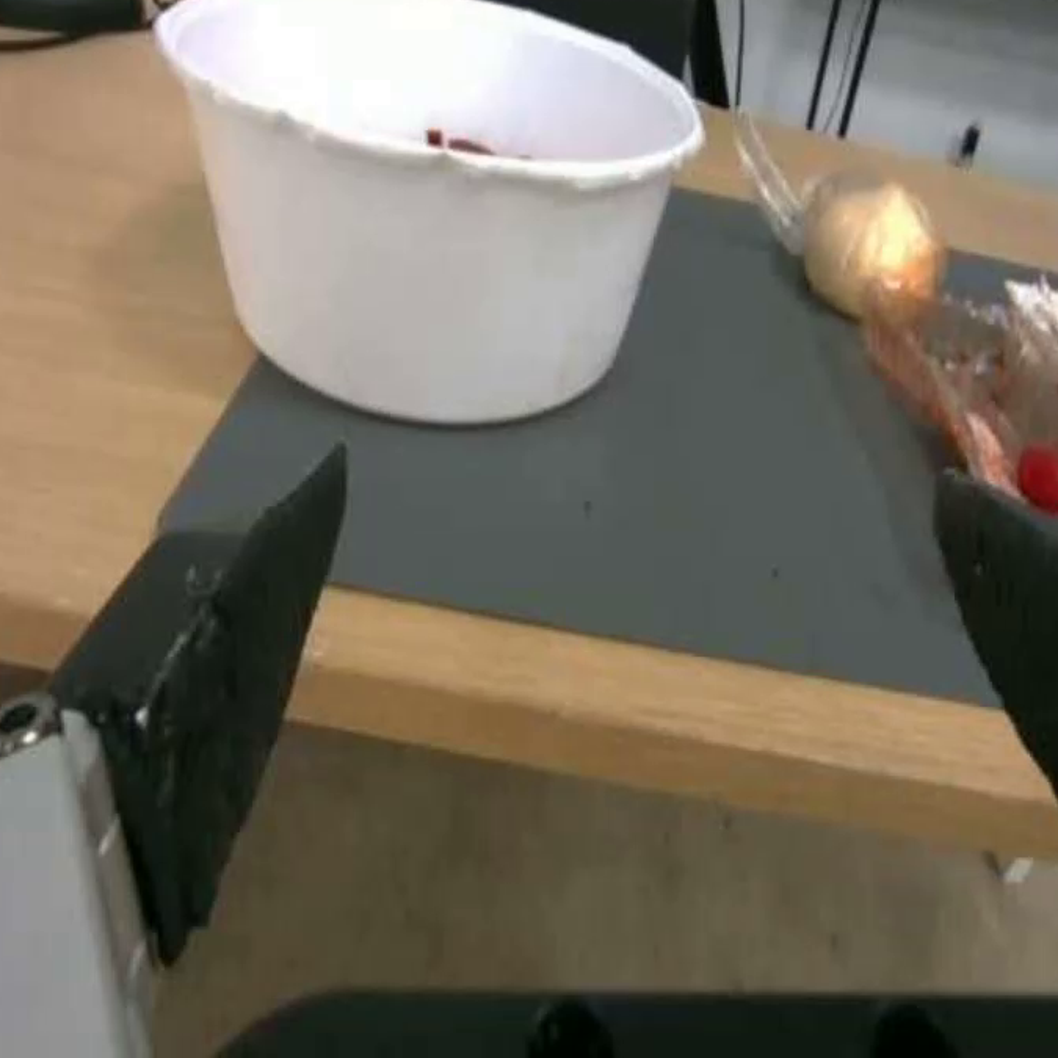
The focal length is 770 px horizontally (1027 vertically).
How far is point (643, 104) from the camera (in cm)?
38.6
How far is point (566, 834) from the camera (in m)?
1.098
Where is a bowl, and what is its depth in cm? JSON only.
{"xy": [430, 195], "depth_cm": 26.4}
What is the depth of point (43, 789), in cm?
6.9
